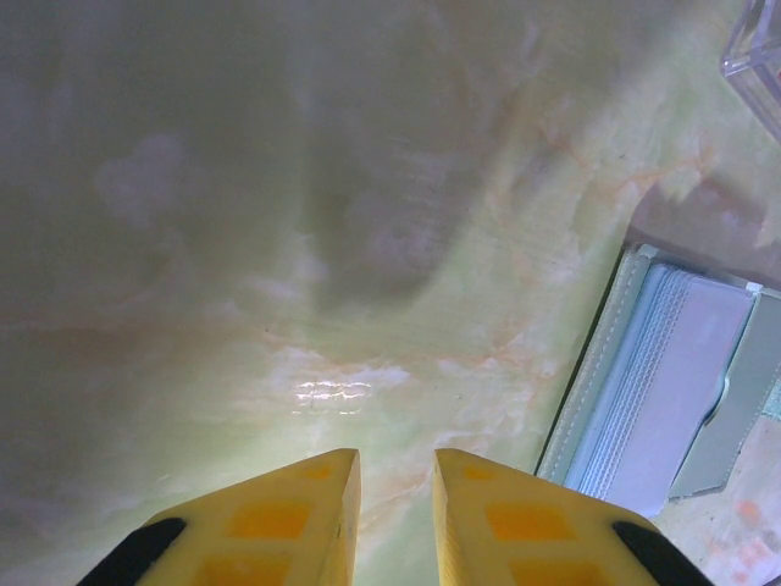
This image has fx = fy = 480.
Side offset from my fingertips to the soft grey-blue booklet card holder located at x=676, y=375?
9.6 cm to the right
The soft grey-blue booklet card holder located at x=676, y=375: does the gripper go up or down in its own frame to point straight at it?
Down
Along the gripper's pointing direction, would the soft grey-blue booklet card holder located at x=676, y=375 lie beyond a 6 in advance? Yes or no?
No
